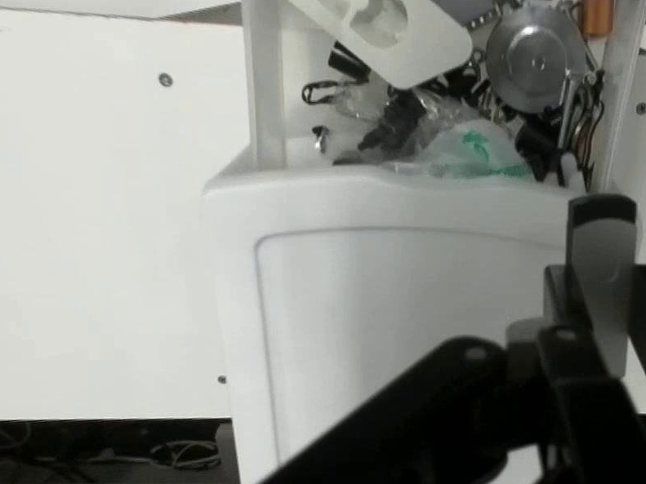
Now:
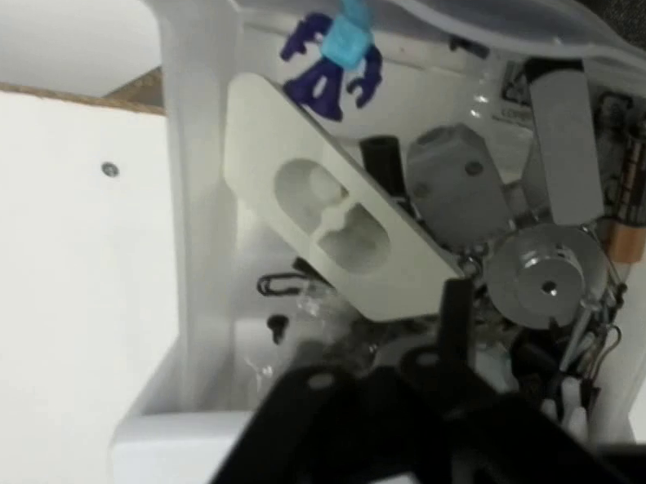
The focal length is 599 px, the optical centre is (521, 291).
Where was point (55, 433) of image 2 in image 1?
[128, 352]
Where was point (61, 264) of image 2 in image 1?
[129, 177]
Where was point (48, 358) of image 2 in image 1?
[121, 273]
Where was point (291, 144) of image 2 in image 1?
out of view
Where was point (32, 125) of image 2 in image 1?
[101, 45]
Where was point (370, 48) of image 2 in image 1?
out of view
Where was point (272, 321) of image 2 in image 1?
[315, 129]
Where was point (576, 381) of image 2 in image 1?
[572, 156]
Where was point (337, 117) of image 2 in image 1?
out of view
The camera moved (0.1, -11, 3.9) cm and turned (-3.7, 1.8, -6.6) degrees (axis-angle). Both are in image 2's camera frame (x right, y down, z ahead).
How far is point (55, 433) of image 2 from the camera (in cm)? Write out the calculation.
Same point in image 1: (128, 352)
Lens distortion: small
With the camera's turn undone = (128, 352) rotated by (3.7, -1.8, 6.6) degrees = (99, 267)
Shift in y = 267 - 433 = -166 px
Pixels from centre = 267 - 291 = -24 px
Depth = (focal length × move down - pixels from centre × move ahead) / shift = (599 × (-11) - (-24) × 3.9) / (-166) = (-6589 - (-93.6)) / (-166) = -6495.4 / (-166) = 39.1 cm
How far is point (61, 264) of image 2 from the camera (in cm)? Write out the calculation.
Same point in image 1: (129, 177)
Lens distortion: small
With the camera's turn undone = (129, 177) rotated by (3.7, -1.8, 6.6) degrees = (113, 86)
Shift in y = 86 - 264 = -178 px
Pixels from centre = 86 - 291 = -205 px
Depth = (focal length × move down - pixels from centre × move ahead) / shift = (599 × (-11) - (-205) × 3.9) / (-178) = (-6589 - (-799.5)) / (-178) = -5789.5 / (-178) = 32.5 cm
